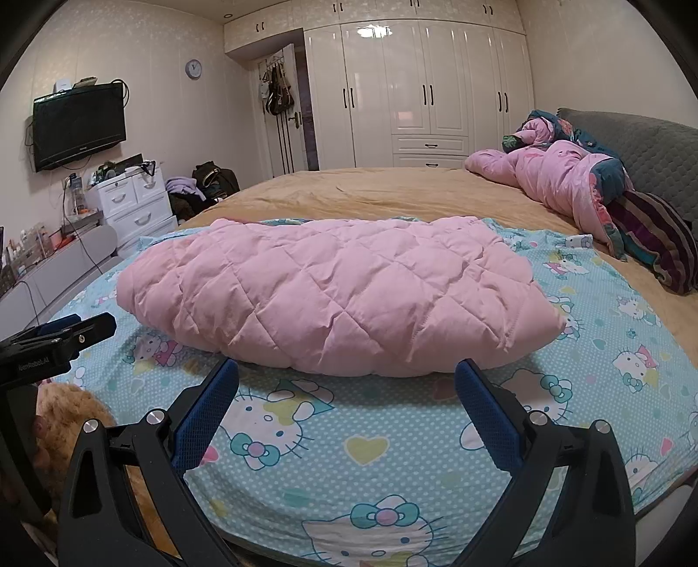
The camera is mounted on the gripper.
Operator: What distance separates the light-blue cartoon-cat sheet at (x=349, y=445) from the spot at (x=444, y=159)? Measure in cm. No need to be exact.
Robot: 280 centimetres
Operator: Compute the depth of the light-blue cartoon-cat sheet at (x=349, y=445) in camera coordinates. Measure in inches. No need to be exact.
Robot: 8 inches
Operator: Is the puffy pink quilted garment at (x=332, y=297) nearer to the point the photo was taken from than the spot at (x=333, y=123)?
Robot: yes
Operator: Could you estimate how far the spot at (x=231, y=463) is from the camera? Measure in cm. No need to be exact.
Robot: 19 centimetres
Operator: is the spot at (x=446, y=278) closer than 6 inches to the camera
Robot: no
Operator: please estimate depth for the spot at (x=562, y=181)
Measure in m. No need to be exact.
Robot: 0.64 metres
